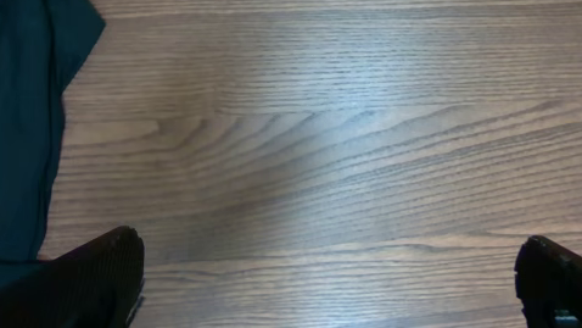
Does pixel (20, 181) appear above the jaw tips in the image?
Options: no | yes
yes
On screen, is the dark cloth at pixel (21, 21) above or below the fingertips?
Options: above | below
above
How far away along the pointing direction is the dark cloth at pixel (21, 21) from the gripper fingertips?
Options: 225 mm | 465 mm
225 mm
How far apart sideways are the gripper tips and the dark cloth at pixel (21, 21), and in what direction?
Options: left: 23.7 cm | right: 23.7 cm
left: 23.7 cm
